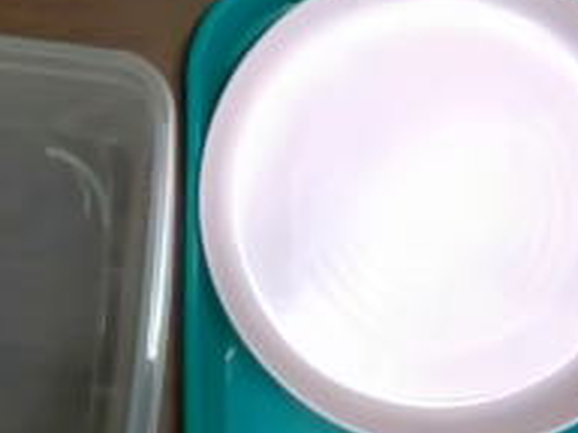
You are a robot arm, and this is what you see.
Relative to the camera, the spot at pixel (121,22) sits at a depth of 39.4 centimetres.
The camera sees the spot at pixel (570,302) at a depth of 40.1 centimetres.
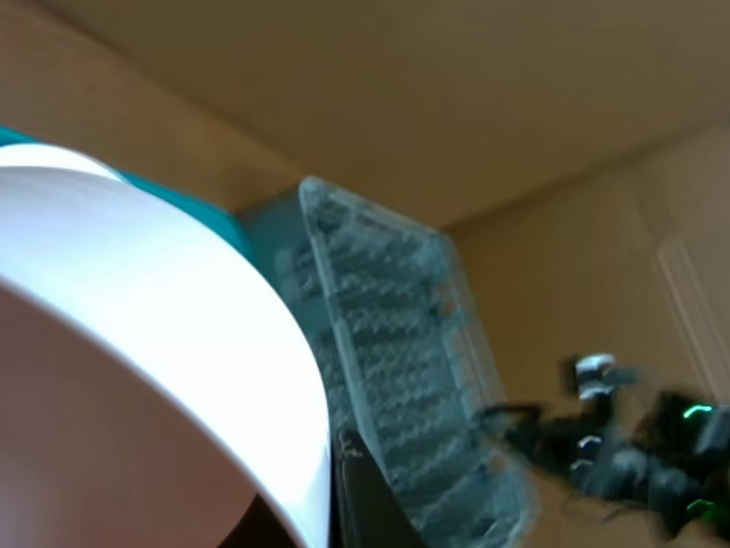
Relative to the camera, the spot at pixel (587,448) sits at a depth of 45.3 centimetres.
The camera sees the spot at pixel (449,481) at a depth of 70.7 centimetres.
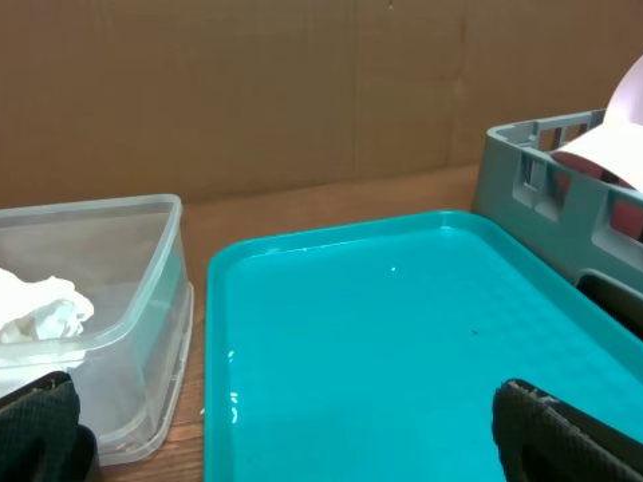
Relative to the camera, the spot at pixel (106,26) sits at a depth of 48.1 centimetres.
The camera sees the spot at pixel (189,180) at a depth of 59.1 centimetres.
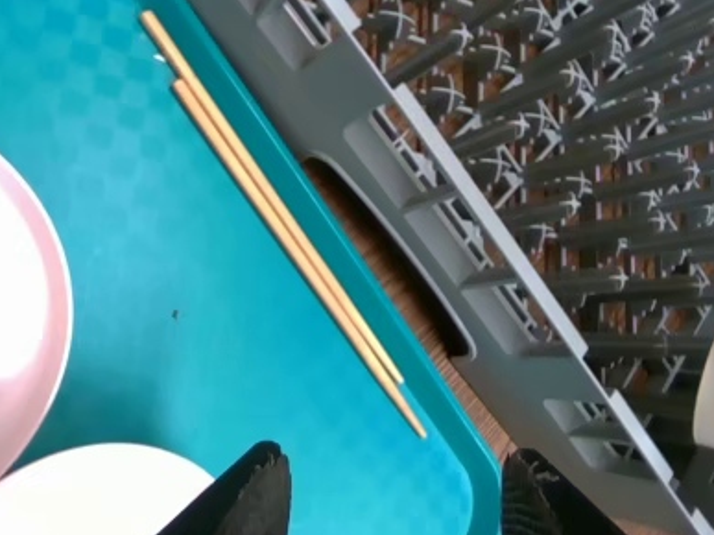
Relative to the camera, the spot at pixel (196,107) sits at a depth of 31.0 centimetres.
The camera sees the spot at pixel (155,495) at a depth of 24.9 centimetres.
